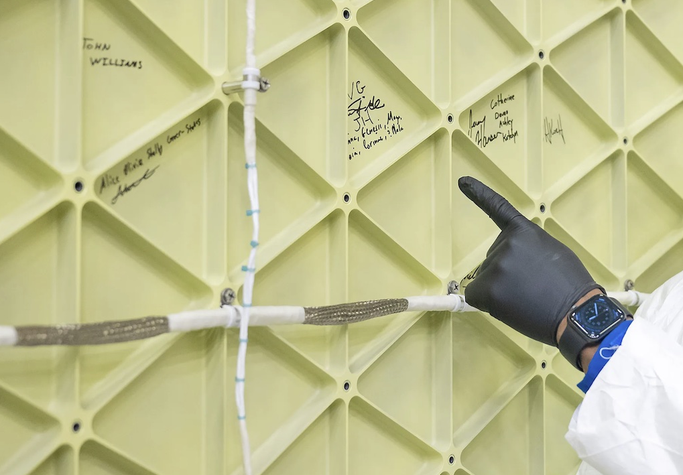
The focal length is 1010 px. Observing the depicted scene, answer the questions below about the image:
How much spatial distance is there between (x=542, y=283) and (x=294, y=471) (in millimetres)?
306

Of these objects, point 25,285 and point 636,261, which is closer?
point 25,285

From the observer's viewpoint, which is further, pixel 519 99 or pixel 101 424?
pixel 519 99

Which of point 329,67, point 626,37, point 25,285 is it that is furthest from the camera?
point 626,37

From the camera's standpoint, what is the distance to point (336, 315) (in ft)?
3.30

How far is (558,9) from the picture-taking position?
1.19 meters

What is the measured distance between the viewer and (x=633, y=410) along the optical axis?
0.84m

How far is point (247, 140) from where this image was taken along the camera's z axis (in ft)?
3.09

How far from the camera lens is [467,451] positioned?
114cm

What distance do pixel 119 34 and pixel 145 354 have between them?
0.28 meters

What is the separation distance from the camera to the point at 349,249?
1051mm

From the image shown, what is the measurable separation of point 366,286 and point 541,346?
10.0 inches

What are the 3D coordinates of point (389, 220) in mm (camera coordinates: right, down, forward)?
(51, -18, 1078)

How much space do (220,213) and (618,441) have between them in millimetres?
412

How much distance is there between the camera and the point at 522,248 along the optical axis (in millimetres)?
977

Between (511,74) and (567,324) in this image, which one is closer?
(567,324)

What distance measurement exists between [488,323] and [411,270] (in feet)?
0.40

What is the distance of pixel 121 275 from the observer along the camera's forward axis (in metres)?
0.91

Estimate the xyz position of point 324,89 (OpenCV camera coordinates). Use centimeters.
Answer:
(-2, -15, 103)

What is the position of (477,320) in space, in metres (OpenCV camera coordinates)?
(0.15, 0.09, 1.14)

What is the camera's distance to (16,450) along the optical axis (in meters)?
0.86

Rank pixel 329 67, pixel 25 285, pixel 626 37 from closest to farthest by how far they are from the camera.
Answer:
pixel 25 285 < pixel 329 67 < pixel 626 37

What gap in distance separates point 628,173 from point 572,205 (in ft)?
0.33
